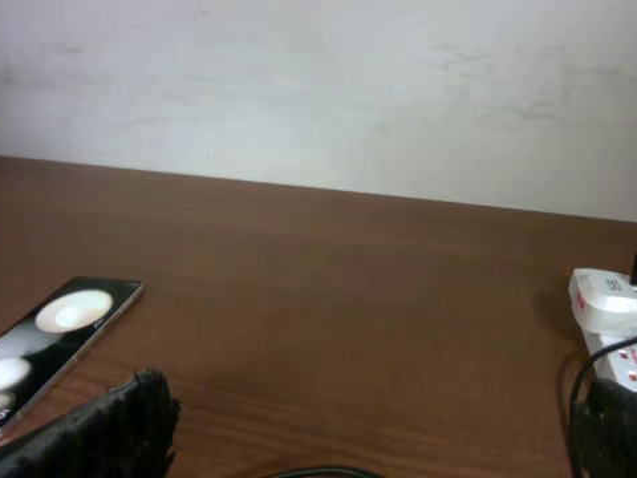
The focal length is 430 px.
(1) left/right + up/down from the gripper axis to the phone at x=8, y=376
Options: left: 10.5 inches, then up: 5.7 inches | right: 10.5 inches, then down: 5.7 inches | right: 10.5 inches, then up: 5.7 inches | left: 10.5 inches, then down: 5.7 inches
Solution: left: 10.5 inches, then down: 5.7 inches
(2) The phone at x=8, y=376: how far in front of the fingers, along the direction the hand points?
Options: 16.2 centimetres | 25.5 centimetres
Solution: 16.2 centimetres
